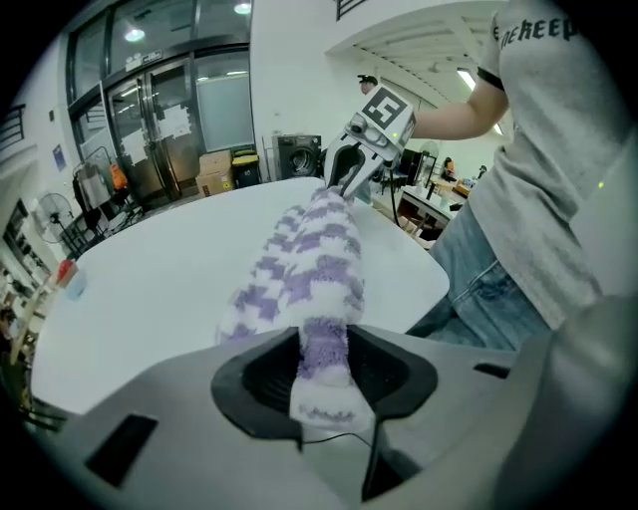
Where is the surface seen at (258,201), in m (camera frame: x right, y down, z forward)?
(-0.175, -0.146, 0.397)

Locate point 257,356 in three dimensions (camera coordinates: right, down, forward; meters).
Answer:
(-0.031, 0.051, 0.063)

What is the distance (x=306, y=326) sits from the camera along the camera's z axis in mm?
104

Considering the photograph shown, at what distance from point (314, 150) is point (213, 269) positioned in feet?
7.572

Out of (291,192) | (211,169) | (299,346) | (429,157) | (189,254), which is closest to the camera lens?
(299,346)

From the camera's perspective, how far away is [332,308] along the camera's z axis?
110mm

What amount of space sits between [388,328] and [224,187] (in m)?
2.472

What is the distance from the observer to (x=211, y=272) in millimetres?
205

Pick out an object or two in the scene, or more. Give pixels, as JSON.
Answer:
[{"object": "towel", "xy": [299, 264]}]

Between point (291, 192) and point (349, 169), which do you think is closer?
point (349, 169)

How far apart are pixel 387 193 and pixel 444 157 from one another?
2762 mm

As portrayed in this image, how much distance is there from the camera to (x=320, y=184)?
525 mm

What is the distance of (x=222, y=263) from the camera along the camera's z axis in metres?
0.219

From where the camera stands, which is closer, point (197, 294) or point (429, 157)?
point (197, 294)

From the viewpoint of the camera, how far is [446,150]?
10.803ft

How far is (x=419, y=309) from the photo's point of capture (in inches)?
7.30

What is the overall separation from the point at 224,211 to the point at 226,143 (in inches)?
115.86

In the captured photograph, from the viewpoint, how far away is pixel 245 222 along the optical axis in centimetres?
30.9
